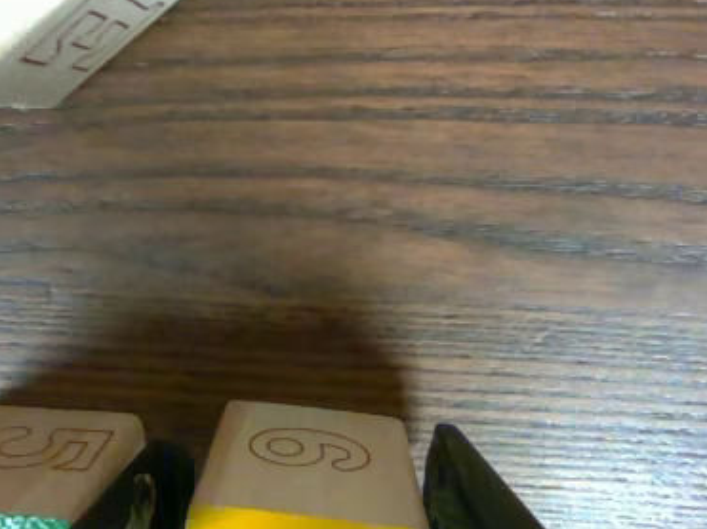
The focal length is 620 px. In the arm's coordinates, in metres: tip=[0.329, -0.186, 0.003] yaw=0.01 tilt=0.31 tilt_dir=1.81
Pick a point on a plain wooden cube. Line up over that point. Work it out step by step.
Plain wooden cube: at (305, 510)
Going straight down, the gripper lands at: (280, 471)
Offset right in the picture ~ 0.004 m
Offset up in the picture ~ 0.005 m, ignoring height (the point only appears below the landing spot because of the viewpoint)
Picture right, in the arm's axes = (cos(yaw), sin(yaw)) = (cos(0.01), sin(0.01)) = (1.000, 0.010)
Picture up, in the arm's axes = (-sin(yaw), cos(yaw)) = (-0.010, 1.000)
Move = offset right * picture right + offset up * picture up = 0.004 * (1.000, 0.010) + 0.005 * (-0.010, 1.000) = (0.004, 0.005) m
New position = tip + move = (0.329, -0.186) + (0.004, 0.005) = (0.333, -0.181) m
Distance to move = sqrt(0.004**2 + 0.005**2) = 0.006 m
Lined up already (within 0.02 m)? 0.006 < 0.02, so yes
